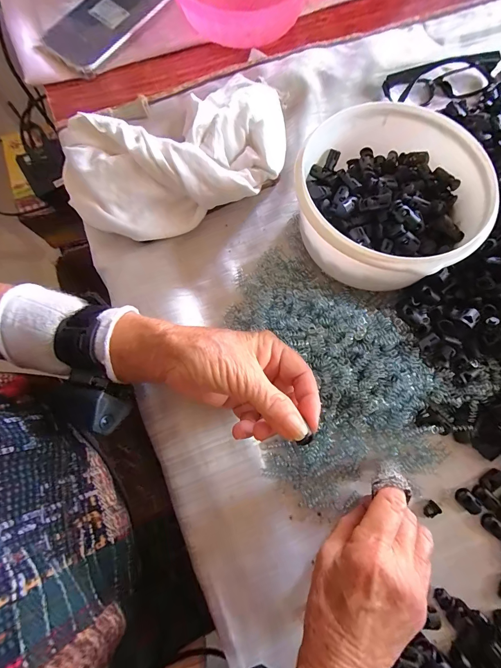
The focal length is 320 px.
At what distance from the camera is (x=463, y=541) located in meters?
0.267

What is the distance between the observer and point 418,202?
0.265 m

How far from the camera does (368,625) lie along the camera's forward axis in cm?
19.0

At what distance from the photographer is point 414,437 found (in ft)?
0.908

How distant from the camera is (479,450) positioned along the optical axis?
0.899 ft

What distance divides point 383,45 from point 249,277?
33.2 cm

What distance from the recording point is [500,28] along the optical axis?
14.43 inches

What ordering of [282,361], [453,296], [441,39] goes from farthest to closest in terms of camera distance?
[441,39]
[453,296]
[282,361]

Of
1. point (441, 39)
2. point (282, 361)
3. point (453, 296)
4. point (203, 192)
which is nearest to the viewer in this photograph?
point (282, 361)

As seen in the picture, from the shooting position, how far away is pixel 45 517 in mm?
244

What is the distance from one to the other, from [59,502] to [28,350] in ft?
0.393

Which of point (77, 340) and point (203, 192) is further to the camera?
point (203, 192)

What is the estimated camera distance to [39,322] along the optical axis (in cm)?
25.8

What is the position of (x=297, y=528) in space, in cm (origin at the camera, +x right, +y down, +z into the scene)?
(4.3, 16.8, 27.5)

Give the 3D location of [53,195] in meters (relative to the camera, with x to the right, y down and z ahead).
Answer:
(-0.400, -0.284, 0.680)

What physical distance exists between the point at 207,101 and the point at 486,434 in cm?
43.1

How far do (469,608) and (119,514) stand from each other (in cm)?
30.9

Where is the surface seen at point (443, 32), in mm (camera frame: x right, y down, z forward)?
(248, -384, 382)

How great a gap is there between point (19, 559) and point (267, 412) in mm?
179

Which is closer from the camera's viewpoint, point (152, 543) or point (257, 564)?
point (257, 564)

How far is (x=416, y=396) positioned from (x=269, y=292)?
0.528ft

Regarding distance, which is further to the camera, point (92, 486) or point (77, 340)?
point (92, 486)

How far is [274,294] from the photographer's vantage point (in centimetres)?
30.3
